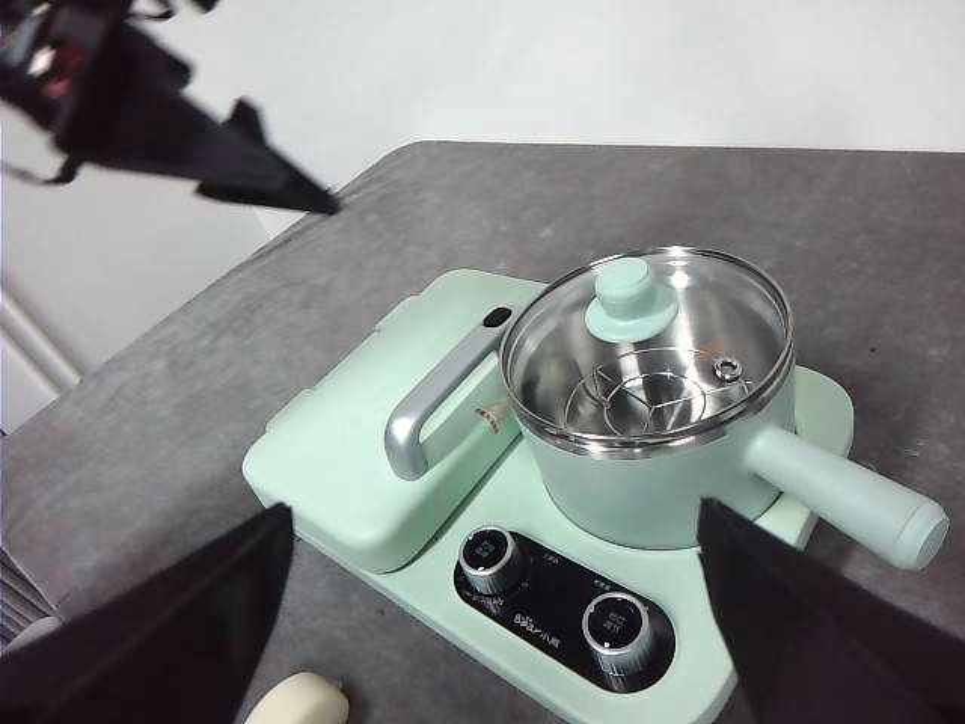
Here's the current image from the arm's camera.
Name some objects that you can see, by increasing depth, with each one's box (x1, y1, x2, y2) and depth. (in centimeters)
glass pot lid: [501, 247, 793, 454], 35.7 cm
mint green pot: [501, 247, 948, 569], 36.2 cm
mint green electric cooker: [243, 249, 947, 724], 44.9 cm

